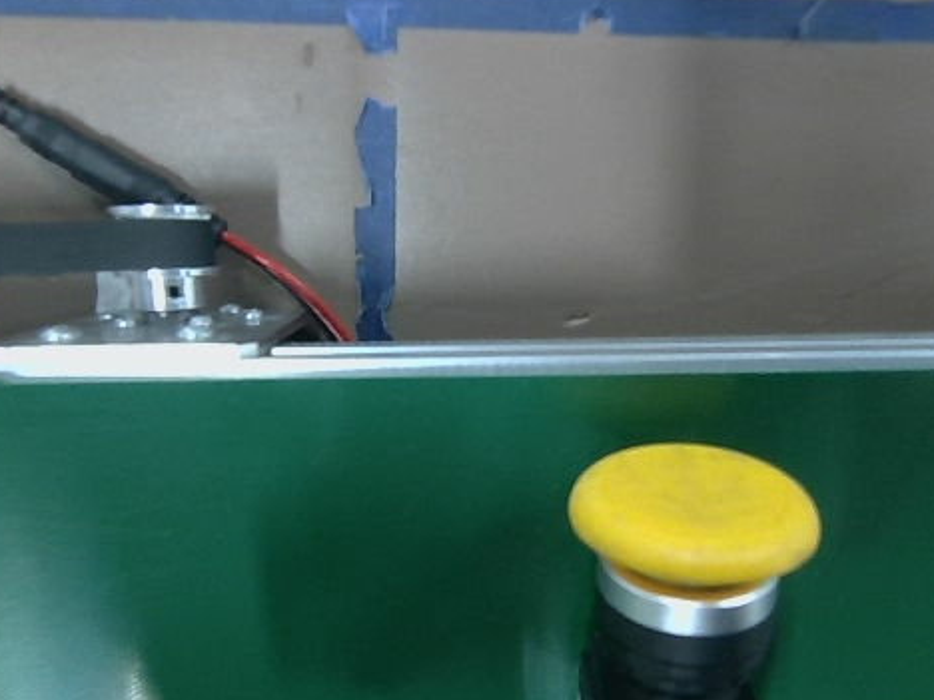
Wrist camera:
the yellow-capped button grasp width - 4.1 cm.
the yellow-capped button camera depth - 14.8 cm.
